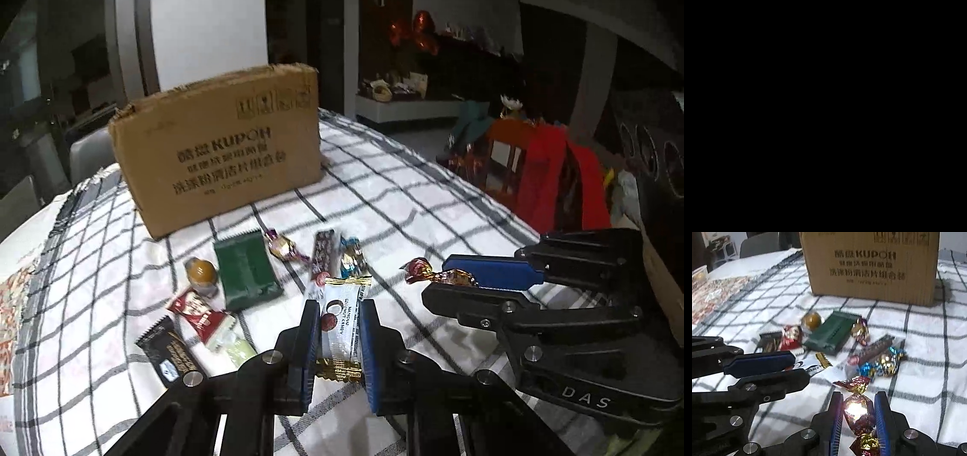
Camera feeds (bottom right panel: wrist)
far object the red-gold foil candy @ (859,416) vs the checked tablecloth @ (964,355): the checked tablecloth
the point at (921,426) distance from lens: 15 cm
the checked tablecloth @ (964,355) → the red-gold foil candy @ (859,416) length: 17 cm
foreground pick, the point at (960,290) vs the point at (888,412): the point at (888,412)
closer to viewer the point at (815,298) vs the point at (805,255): the point at (805,255)
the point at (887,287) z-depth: 30 cm
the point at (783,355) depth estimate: 15 cm
